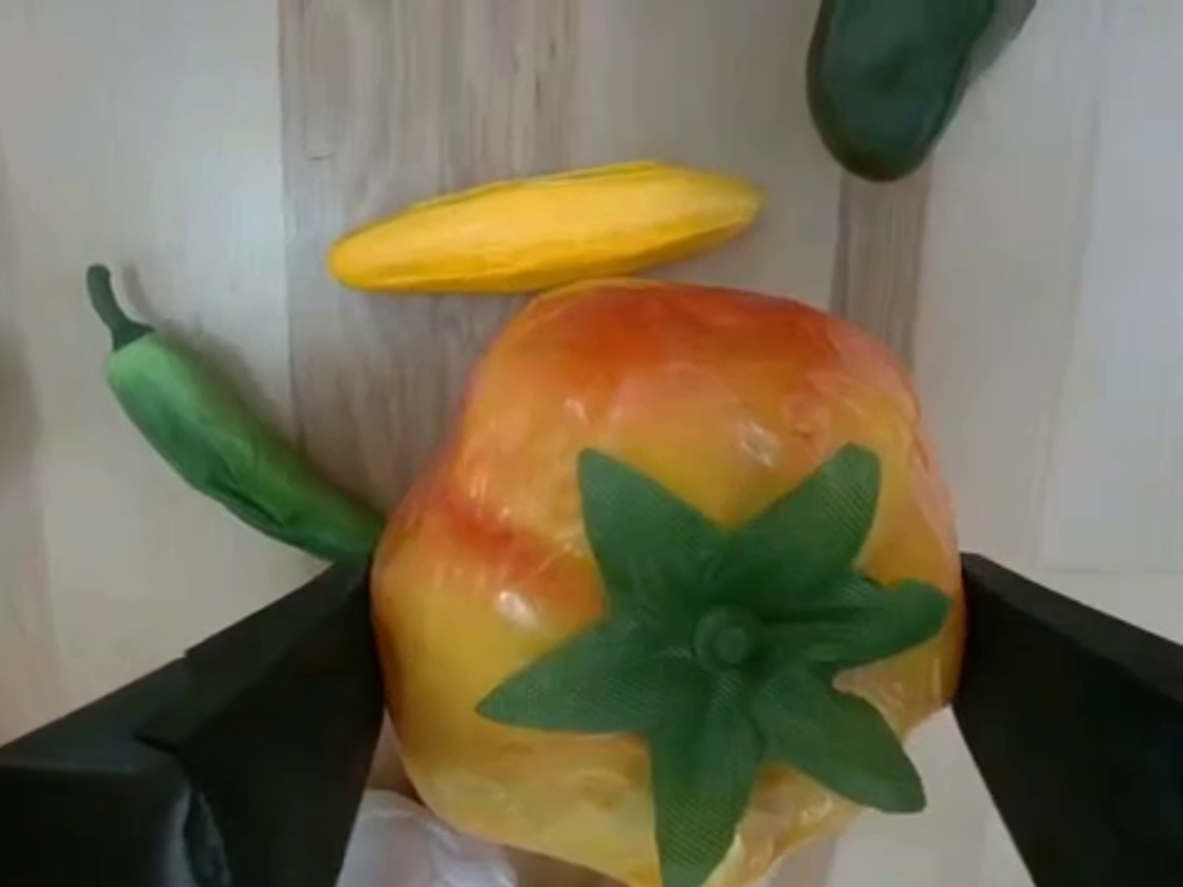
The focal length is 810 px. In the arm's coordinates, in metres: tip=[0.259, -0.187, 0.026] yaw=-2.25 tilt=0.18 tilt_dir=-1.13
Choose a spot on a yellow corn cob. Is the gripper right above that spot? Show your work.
Yellow corn cob: pixel (546, 227)
Spot straight below the gripper: (665, 598)
Error right in the picture ~ -0.015 m
Error up in the picture ~ 0.051 m
Picture right, in the arm's axes = (cos(yaw), sin(yaw)) = (cos(-2.25), sin(-2.25)) = (-0.628, -0.778)
Picture up, in the arm's axes = (-sin(yaw), cos(yaw)) = (0.778, -0.628)
Move = error right * picture right + error up * picture up = -0.015 * (-0.628, -0.778) + 0.051 * (0.778, -0.628) = (0.049, -0.020) m
Target = tip + move = (0.259, -0.187) + (0.049, -0.020) = (0.308, -0.207) m
Distance to move = sqrt(0.049**2 + (-0.020)**2) = 0.053 m
Lined up (within 0.02 m)? 0.053 >= 0.02, so no
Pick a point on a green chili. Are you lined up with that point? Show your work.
Green chili: pixel (222, 449)
Spot straight below the gripper: (665, 598)
Error right in the picture ~ -0.065 m
Error up in the picture ~ 0.018 m
Picture right, in the arm's axes = (cos(yaw), sin(yaw)) = (cos(-2.25), sin(-2.25)) = (-0.628, -0.778)
Picture up, in the arm's axes = (-sin(yaw), cos(yaw)) = (0.778, -0.628)
Move = error right * picture right + error up * picture up = -0.065 * (-0.628, -0.778) + 0.018 * (0.778, -0.628) = (0.055, 0.039) m
Target = tip + move = (0.259, -0.187) + (0.055, 0.039) = (0.314, -0.148) m
Distance to move = sqrt(0.055**2 + 0.039**2) = 0.067 m
Lined up (within 0.02 m)? 0.067 >= 0.02, so no
